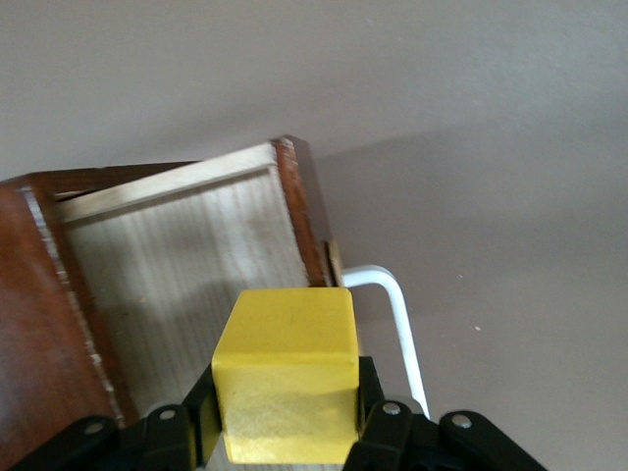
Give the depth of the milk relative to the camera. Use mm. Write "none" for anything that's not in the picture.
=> none
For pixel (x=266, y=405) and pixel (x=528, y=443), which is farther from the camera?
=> Pixel (x=528, y=443)
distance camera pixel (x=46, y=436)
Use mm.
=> Approximately 180 millimeters
